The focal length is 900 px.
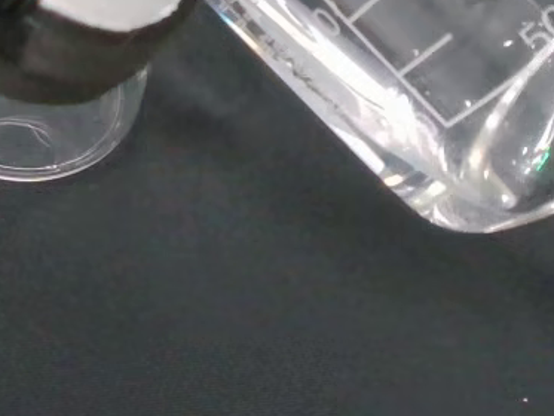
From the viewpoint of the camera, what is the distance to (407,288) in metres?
0.258

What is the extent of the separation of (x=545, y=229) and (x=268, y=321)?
0.094m

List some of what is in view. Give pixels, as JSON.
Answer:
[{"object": "handheld beaker", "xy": [478, 55]}, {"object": "standing beaker", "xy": [20, 109]}]

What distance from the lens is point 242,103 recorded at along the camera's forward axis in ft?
0.879

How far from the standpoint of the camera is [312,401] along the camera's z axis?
0.777ft

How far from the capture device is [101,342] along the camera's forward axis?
0.748 ft

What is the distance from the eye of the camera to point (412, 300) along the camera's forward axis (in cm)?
25.6

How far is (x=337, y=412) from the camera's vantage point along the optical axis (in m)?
0.238

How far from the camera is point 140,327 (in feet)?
0.762

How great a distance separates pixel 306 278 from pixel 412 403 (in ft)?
0.143

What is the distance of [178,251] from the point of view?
0.244m

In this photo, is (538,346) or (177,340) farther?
(538,346)

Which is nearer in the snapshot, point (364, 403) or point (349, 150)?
point (364, 403)

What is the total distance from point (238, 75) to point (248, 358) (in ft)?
0.285

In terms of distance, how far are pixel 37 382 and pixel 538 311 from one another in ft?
0.467

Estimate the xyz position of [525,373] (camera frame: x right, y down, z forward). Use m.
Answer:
(0.069, 0.046, 0.257)

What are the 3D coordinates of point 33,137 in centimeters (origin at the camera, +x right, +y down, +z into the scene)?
(-6.3, -1.8, 23.5)
